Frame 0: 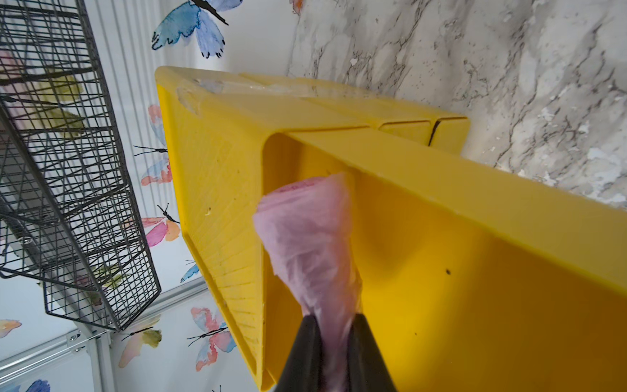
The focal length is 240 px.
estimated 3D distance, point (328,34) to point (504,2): 8.8 in.
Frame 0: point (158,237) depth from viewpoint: 21.2 in.
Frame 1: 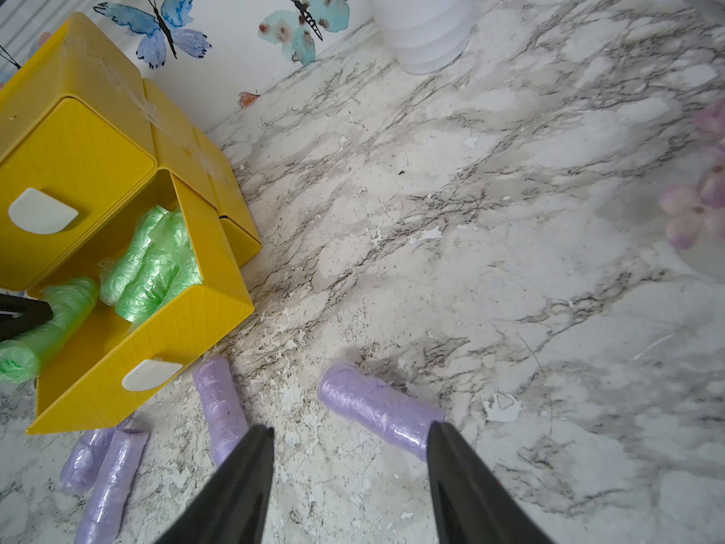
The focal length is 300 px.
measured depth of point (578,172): 11.1 in.
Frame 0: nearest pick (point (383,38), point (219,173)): Point (219,173).
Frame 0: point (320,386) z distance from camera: 3.0 in.
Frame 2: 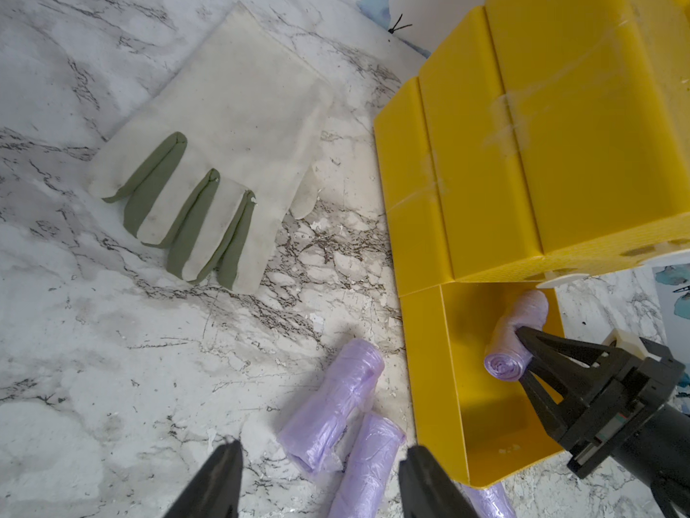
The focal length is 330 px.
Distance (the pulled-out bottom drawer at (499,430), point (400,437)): 6.2 in.
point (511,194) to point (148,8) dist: 13.6 in.
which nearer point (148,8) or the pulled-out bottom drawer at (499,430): Point (148,8).
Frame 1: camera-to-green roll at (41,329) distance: 9.1 in.
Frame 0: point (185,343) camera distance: 24.7 in.
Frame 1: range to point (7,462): 16.6 in.
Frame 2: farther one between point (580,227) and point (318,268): Point (318,268).
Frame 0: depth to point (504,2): 7.6 in.
